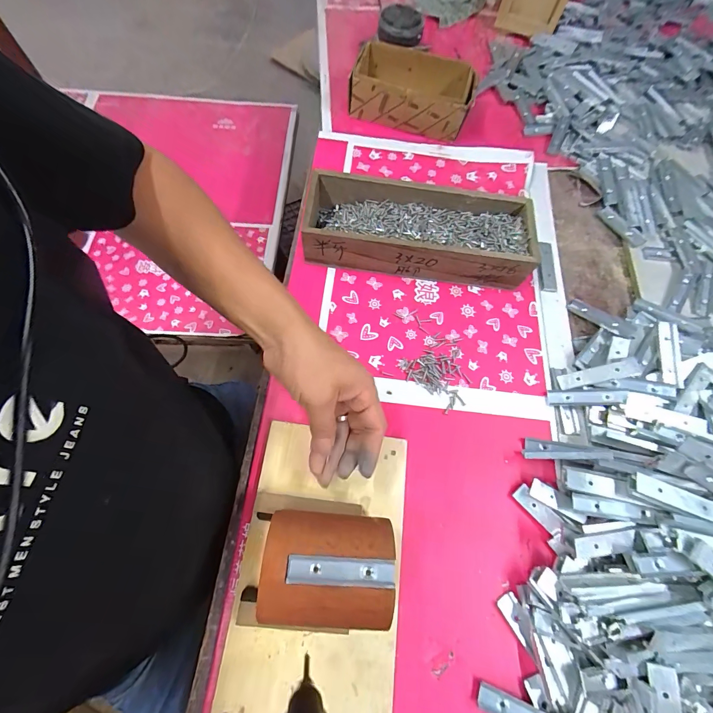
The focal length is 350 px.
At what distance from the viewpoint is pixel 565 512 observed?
13.63 inches

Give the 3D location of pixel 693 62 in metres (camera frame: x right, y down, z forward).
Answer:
(0.624, -0.545, 0.642)

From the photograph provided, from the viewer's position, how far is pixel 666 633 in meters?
0.270

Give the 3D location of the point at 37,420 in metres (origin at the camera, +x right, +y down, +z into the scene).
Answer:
(-0.152, 0.031, 0.166)

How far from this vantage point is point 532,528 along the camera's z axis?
1.152ft

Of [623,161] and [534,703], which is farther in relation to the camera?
[623,161]

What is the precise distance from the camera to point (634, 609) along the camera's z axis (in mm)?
284

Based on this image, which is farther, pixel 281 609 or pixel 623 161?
pixel 623 161

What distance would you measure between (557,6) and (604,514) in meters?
0.829

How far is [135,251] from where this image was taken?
0.744 m

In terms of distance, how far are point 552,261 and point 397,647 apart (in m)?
0.490

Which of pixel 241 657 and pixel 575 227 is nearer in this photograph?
pixel 241 657

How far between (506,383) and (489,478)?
0.372 feet

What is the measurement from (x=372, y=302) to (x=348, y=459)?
20.4cm

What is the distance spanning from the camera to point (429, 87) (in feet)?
2.022

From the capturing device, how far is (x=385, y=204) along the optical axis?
1.500 ft

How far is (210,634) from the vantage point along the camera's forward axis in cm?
30.3

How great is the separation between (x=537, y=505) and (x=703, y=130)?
70.7 cm

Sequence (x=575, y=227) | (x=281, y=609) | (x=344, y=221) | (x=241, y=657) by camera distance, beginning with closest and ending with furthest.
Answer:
(x=281, y=609) < (x=241, y=657) < (x=344, y=221) < (x=575, y=227)

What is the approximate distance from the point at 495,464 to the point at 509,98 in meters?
0.631

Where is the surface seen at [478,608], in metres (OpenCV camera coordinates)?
(0.114, 0.235, 0.323)

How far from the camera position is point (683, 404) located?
0.376 meters

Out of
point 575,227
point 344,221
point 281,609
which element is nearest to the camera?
point 281,609
